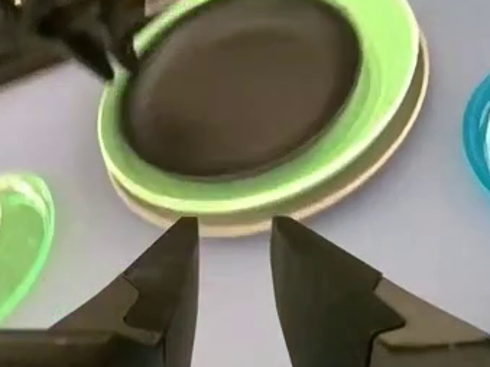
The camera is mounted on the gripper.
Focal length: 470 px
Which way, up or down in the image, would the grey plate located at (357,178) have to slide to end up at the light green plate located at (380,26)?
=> Up.
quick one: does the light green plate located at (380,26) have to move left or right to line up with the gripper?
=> Left.
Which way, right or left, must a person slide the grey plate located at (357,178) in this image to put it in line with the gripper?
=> Left.
